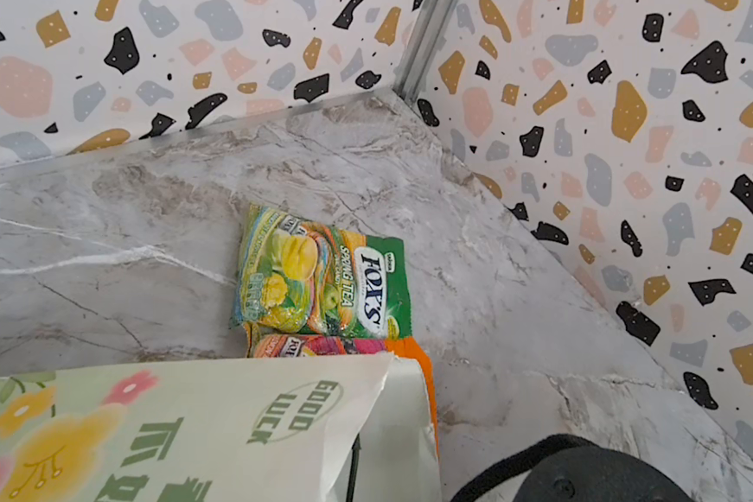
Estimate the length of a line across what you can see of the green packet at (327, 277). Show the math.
True span ≈ 16.1 cm
Edge pixels: (239, 263), (408, 291)
Span in the image = sqrt((408 - 239)^2 + (291 - 263)^2) = 171 px
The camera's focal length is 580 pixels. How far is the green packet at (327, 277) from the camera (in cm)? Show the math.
Distance from the camera = focal length * true span / span in the image = 580 * 16.1 / 171 = 54.6 cm
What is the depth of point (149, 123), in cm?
59.8
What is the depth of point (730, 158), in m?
0.601
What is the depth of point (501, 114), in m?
0.762
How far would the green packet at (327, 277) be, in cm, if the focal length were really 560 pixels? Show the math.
Distance from the camera = focal length * true span / span in the image = 560 * 16.1 / 171 = 52.7 cm
